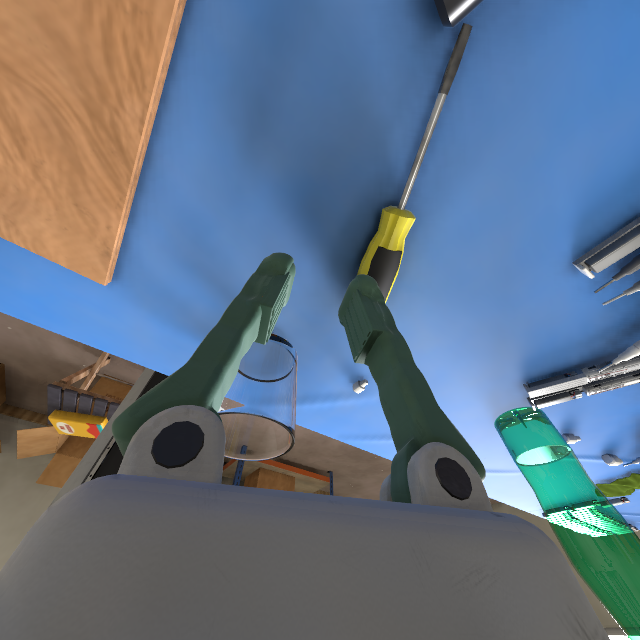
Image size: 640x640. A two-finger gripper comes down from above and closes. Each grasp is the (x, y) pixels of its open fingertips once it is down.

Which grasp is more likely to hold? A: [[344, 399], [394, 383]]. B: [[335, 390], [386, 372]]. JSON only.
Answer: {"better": "B", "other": "misses"}

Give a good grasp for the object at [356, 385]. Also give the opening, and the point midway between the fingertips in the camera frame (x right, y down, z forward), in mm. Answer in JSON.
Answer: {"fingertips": [[351, 376], [368, 387]], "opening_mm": 30, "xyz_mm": [48, 73, 299]}

